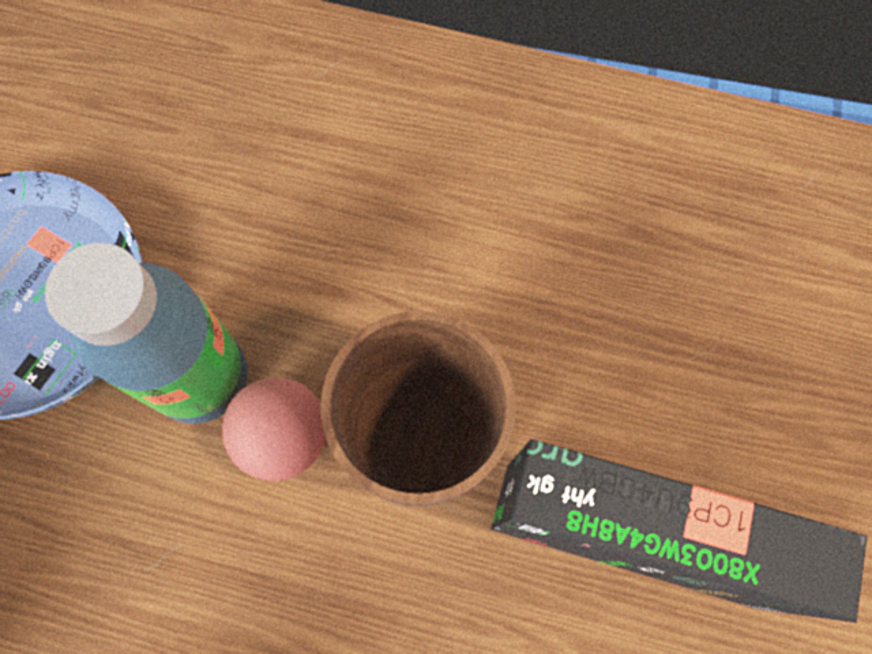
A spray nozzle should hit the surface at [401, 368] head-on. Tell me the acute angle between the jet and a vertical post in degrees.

82°

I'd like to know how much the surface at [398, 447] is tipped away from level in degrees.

0°

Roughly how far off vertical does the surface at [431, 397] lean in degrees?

14°

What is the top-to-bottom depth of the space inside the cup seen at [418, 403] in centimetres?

9.0 centimeters

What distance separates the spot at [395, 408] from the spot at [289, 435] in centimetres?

5.5 centimeters

